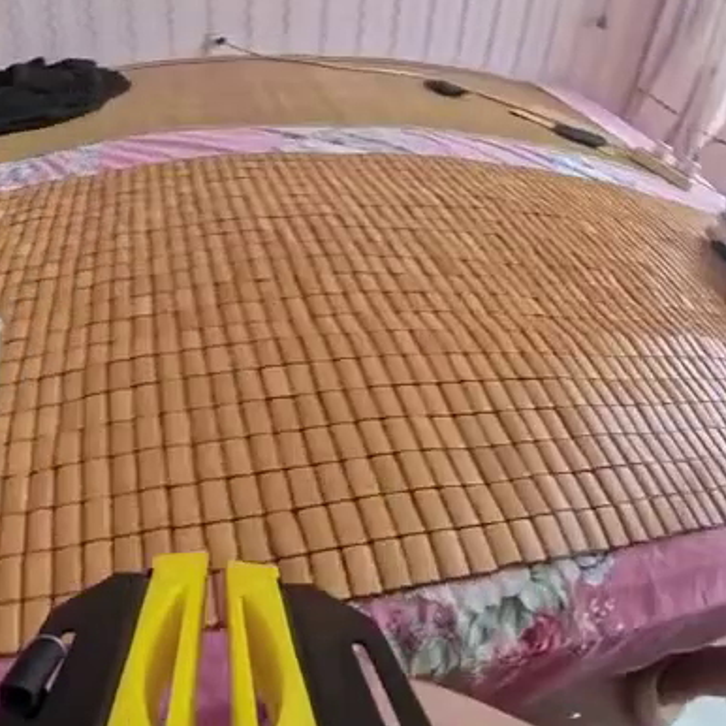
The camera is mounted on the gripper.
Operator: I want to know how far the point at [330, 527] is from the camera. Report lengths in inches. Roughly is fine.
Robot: The depth is 13 inches.
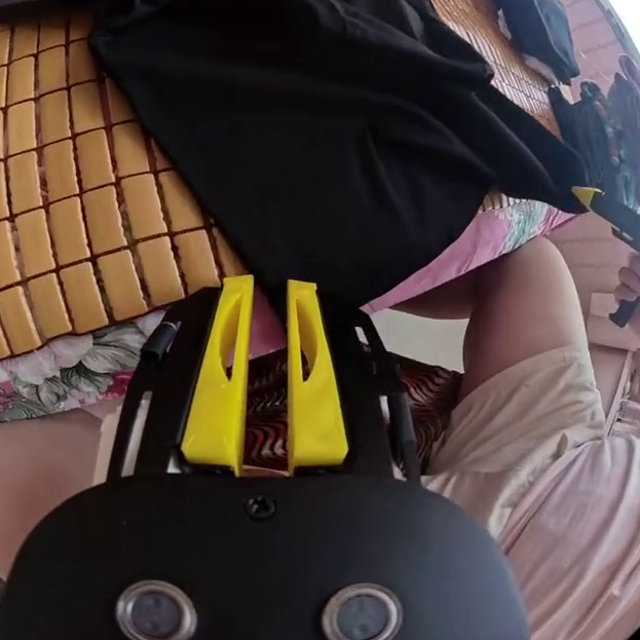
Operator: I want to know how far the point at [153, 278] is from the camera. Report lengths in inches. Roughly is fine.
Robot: The depth is 5 inches.
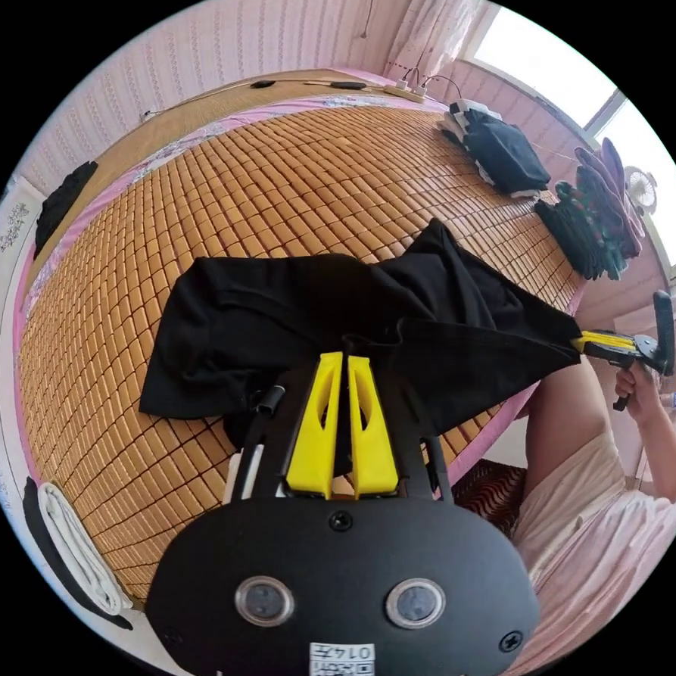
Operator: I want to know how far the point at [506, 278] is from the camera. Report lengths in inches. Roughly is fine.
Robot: The depth is 10 inches.
